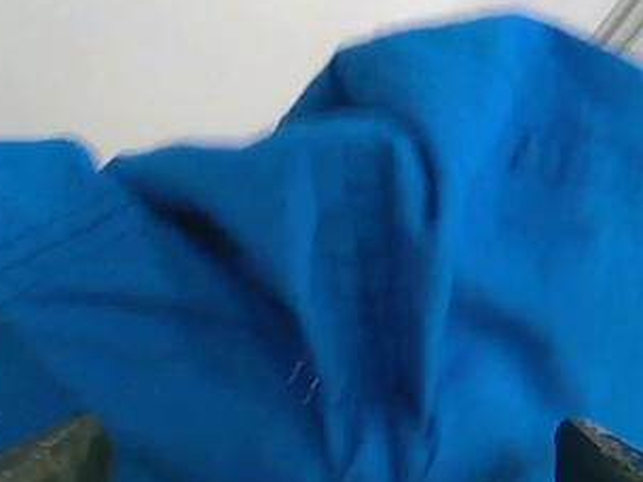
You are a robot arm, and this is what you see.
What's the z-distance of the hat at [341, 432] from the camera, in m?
0.145 m
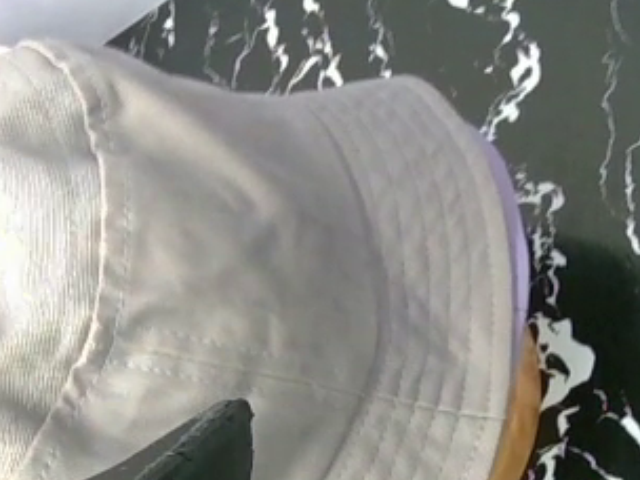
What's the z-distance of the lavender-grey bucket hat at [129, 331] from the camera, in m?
0.201 m
